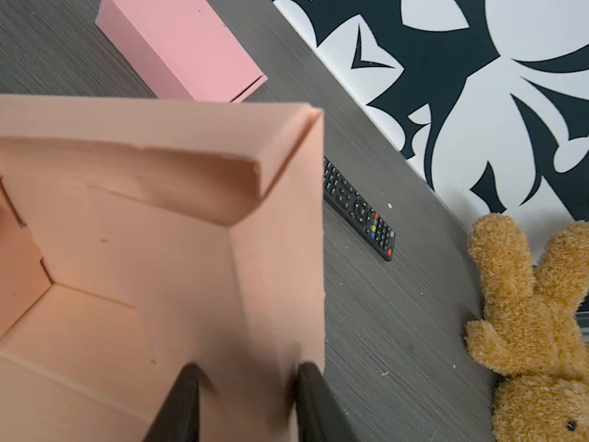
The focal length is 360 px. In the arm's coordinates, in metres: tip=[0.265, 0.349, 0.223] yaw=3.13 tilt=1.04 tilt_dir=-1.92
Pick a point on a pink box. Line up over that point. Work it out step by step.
Pink box: at (160, 22)
Going straight down, the gripper lands at: (245, 380)
Error right in the picture ≈ -0.003 m
Error up in the picture ≈ 0.291 m
Picture right, in the arm's axes = (cos(yaw), sin(yaw)) = (cos(3.13), sin(3.13)) = (-1.000, 0.012)
Picture up, in the arm's axes = (-sin(yaw), cos(yaw)) = (-0.012, -1.000)
Move = error right * picture right + error up * picture up = -0.003 * (-1.000, 0.012) + 0.291 * (-0.012, -1.000) = (0.000, -0.291) m
Goal = tip + move = (0.265, 0.349) + (0.000, -0.291) = (0.265, 0.058) m
Distance to move = sqrt(0.000^2 + (-0.291)^2) = 0.291 m
Lined up already (within 0.02 m)? 0.291 >= 0.02, so no
